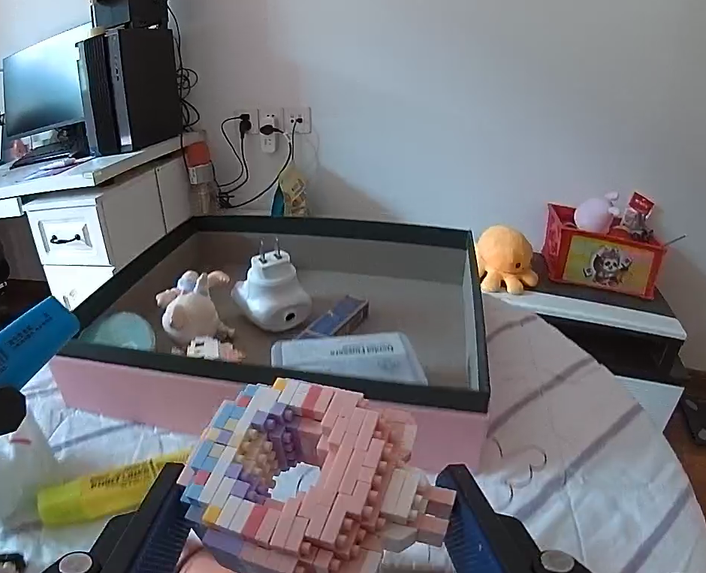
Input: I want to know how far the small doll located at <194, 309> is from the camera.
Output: 30.8 cm
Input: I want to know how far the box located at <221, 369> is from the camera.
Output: 23.7 cm
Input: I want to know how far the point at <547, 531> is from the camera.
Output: 19.8 cm
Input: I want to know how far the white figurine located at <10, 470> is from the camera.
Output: 18.4 cm
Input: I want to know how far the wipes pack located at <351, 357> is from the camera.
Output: 27.7 cm
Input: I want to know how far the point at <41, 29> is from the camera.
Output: 135.3 cm
